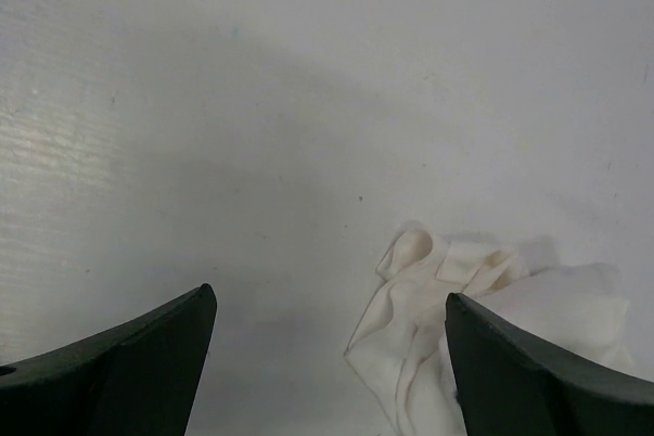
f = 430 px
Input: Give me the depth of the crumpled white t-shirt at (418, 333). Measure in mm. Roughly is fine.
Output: 336
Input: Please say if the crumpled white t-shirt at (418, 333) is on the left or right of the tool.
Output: right
